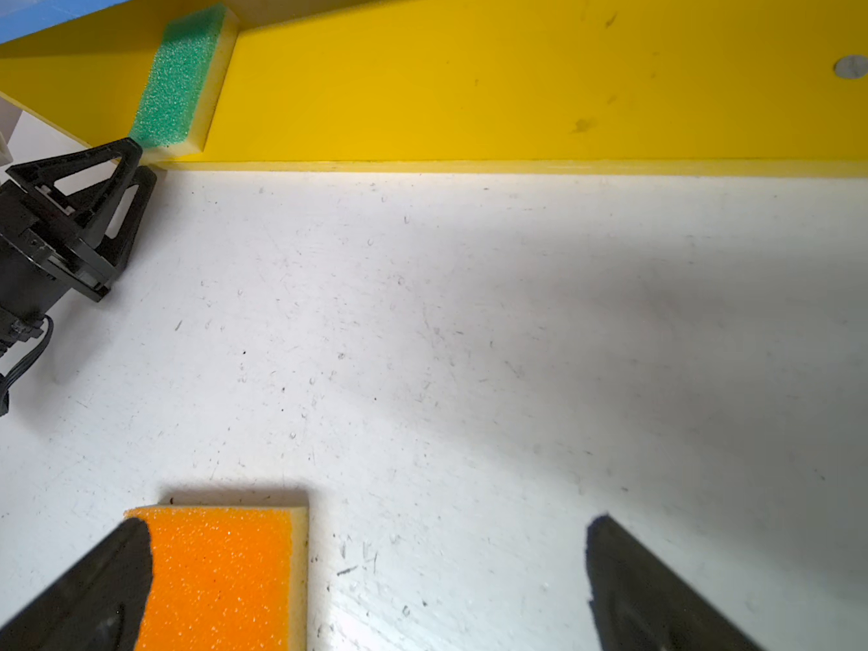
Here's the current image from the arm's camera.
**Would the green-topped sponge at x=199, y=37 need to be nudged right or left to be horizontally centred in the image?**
right

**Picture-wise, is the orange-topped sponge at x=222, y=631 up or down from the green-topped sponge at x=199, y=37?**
down

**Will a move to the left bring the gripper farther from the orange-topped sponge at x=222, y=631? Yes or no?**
No

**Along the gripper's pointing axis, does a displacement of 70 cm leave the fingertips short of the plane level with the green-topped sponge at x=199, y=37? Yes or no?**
No

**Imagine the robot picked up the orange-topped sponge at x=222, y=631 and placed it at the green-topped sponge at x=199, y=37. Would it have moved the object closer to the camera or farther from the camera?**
farther

